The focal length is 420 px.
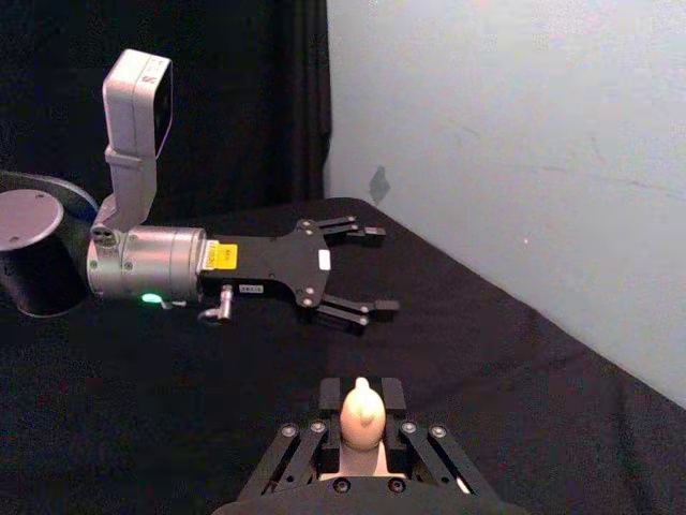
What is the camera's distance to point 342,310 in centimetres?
30.5

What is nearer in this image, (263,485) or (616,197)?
(263,485)

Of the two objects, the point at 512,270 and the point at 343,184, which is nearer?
the point at 512,270

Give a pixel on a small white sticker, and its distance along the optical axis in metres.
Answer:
(322, 261), 0.327 metres

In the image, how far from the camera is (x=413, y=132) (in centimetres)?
66.0

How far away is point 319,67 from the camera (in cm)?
85.1

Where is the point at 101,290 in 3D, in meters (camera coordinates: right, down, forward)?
(-0.169, 0.023, 0.296)

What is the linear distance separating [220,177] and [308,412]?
66.7cm

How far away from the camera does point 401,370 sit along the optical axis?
412mm

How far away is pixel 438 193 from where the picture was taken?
0.636 meters

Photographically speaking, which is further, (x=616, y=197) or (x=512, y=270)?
(x=512, y=270)

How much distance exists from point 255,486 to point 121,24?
85.3 cm

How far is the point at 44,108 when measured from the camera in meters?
0.729

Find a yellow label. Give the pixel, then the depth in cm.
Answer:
(221, 255), 31.9 cm

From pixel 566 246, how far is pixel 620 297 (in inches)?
2.93

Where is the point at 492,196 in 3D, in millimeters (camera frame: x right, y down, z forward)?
(195, -78, 541)

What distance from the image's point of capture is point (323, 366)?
414 mm

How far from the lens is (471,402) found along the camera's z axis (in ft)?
1.233

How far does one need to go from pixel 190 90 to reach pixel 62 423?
66.6 centimetres
